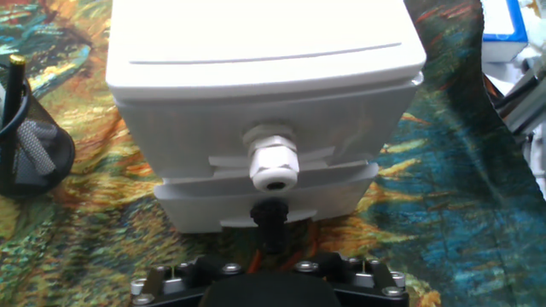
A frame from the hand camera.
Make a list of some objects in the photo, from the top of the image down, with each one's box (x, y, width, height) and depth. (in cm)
white plastic box: [107, 0, 319, 233], 18.6 cm
blue and white box: [481, 0, 47, 62], 40.7 cm
black mesh pen holder: [0, 66, 75, 133], 34.9 cm

